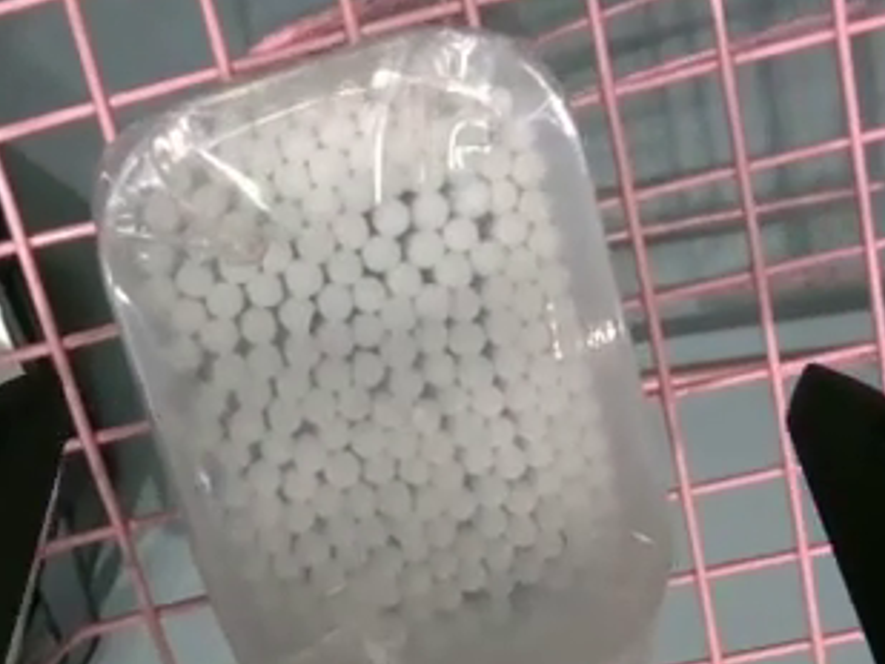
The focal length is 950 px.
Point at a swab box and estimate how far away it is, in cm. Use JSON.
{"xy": [370, 387], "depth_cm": 12.3}
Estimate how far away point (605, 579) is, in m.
0.130
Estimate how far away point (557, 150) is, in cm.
11.6
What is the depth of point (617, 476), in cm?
12.6
